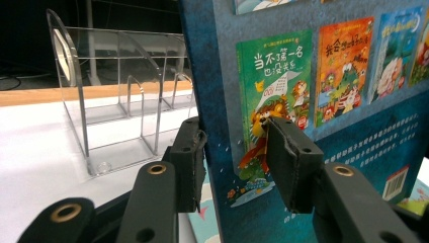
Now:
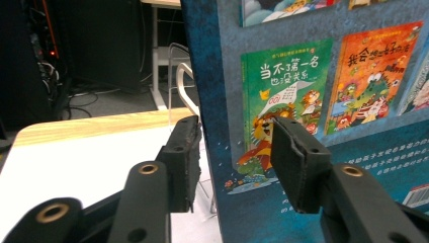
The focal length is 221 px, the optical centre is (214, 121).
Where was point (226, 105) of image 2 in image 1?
moved
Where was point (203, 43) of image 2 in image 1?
moved
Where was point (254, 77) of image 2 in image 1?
moved
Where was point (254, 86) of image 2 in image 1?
moved
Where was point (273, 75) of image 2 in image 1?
moved
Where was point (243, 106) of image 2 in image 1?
moved
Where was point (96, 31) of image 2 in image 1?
out of view
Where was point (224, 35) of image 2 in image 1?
moved
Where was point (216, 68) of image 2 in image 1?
moved
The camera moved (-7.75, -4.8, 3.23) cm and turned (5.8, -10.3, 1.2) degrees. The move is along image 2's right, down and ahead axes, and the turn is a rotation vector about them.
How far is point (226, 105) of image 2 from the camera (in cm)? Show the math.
Match in image 1: it moved, so can't triangulate
Estimated depth ≈ 8.7 cm
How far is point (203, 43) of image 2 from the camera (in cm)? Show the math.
Match in image 1: it moved, so can't triangulate
Estimated depth ≈ 7.5 cm
